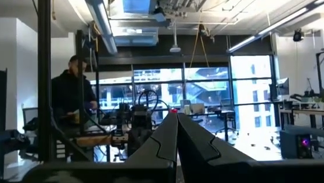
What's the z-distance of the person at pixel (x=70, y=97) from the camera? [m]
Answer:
2.10 m
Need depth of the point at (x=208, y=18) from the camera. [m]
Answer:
4.34 m
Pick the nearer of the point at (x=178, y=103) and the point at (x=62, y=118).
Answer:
the point at (x=62, y=118)
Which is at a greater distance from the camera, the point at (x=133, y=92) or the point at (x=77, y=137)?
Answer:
the point at (x=133, y=92)
